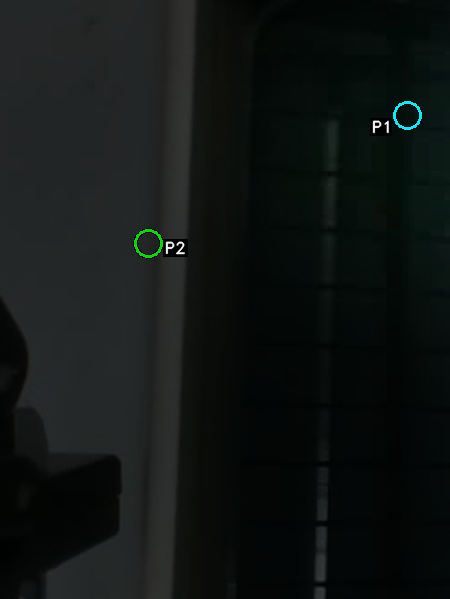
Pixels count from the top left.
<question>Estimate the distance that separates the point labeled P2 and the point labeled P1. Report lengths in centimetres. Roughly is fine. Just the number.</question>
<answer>12</answer>
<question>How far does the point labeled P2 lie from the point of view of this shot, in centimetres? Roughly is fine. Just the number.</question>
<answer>46</answer>
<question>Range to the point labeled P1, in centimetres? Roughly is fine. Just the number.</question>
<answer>47</answer>
